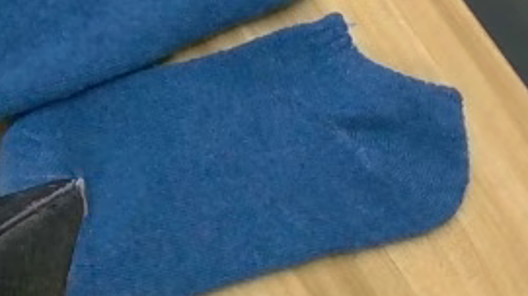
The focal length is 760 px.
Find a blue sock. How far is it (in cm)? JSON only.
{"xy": [279, 150], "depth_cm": 27.9}
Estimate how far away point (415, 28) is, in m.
0.318
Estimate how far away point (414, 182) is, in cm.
28.7
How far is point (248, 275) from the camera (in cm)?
25.3
